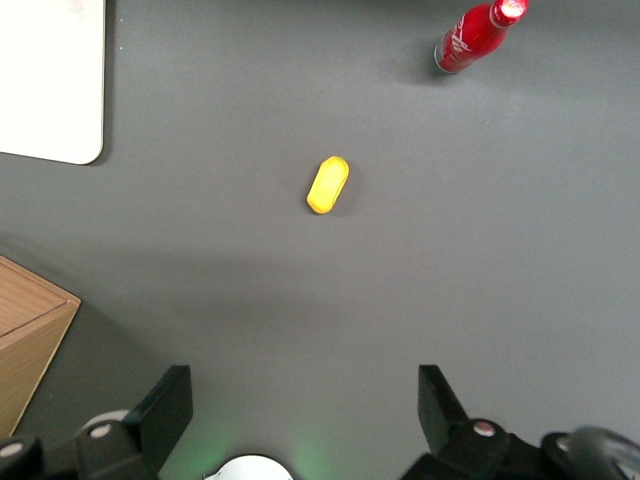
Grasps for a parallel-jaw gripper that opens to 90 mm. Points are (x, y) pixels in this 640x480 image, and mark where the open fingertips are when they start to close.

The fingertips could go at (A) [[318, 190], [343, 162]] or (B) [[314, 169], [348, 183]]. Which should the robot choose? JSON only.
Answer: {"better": "B", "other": "too_narrow"}

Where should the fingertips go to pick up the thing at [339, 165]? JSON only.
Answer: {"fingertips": [[309, 175], [346, 191]]}

